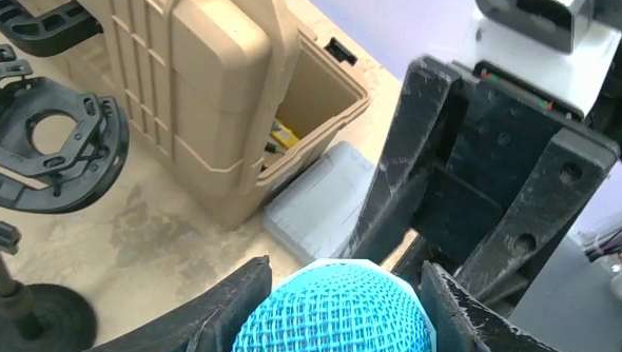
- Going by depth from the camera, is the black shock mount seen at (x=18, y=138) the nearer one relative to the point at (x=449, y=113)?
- no
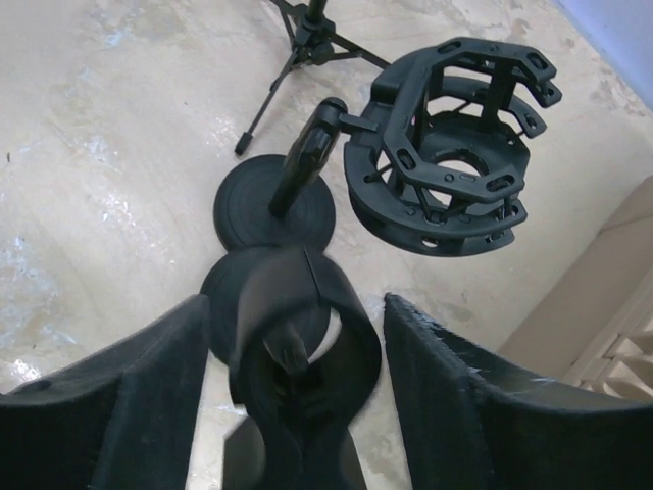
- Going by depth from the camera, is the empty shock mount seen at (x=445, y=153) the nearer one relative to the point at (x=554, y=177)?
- yes
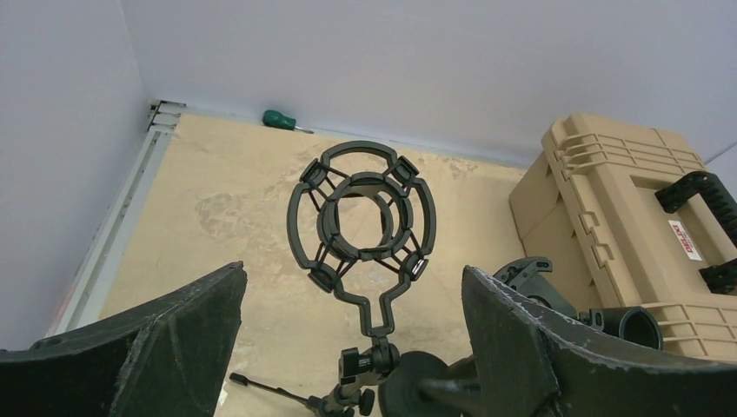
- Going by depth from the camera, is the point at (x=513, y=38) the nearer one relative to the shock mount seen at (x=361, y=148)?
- no
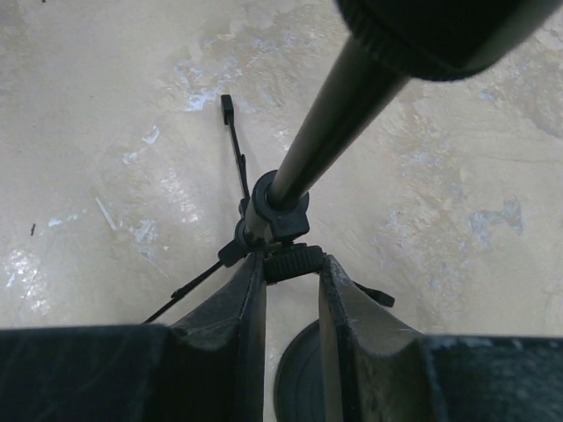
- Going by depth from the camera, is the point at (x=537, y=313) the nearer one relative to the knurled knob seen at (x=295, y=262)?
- no
